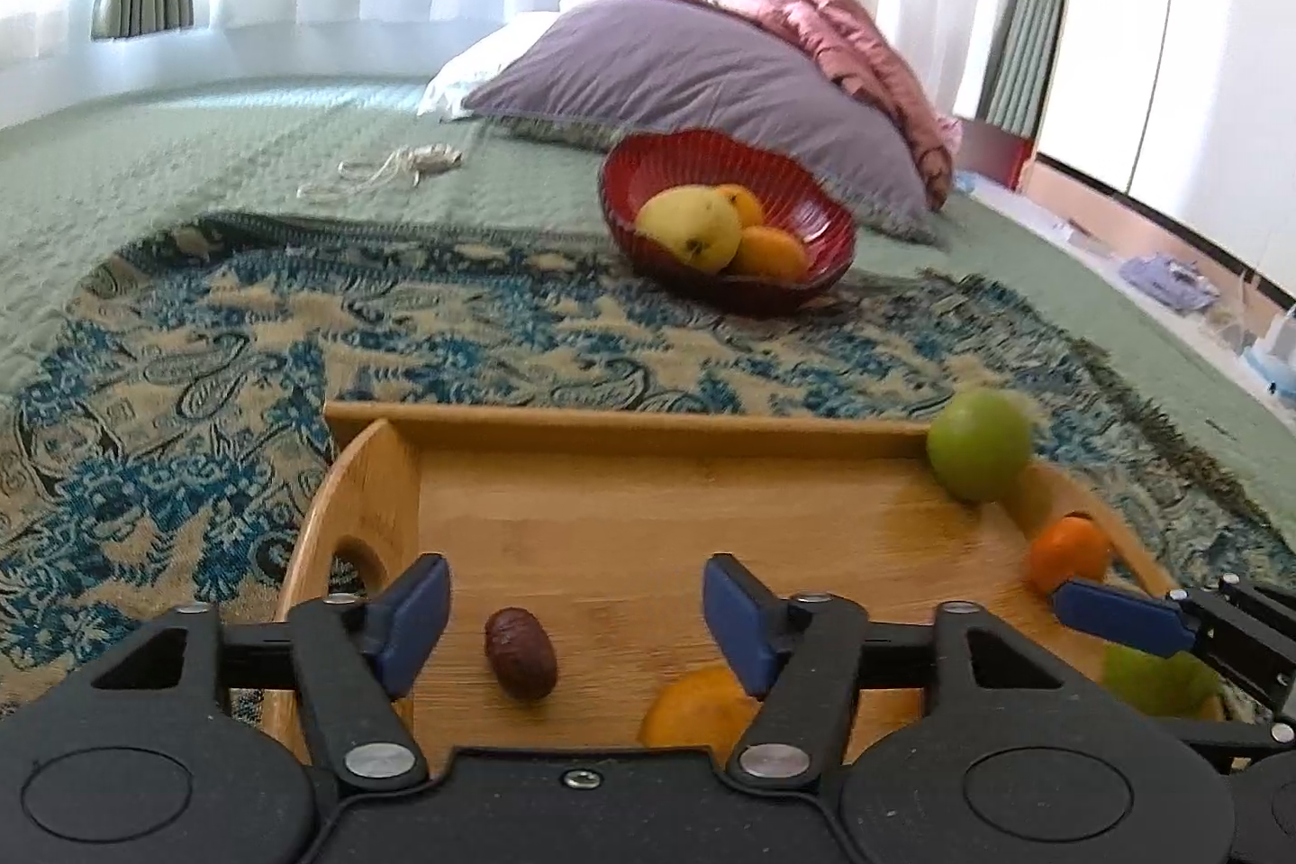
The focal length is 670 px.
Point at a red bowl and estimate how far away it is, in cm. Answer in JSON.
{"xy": [805, 200], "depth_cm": 55.1}
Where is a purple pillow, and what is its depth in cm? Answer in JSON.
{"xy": [702, 75], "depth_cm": 83.3}
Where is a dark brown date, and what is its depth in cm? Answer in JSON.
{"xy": [522, 653], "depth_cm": 18.8}
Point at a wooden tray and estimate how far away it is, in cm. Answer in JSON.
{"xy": [639, 422], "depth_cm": 29.7}
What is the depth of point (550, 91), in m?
0.866
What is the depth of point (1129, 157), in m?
1.033
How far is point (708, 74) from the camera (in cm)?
83.3
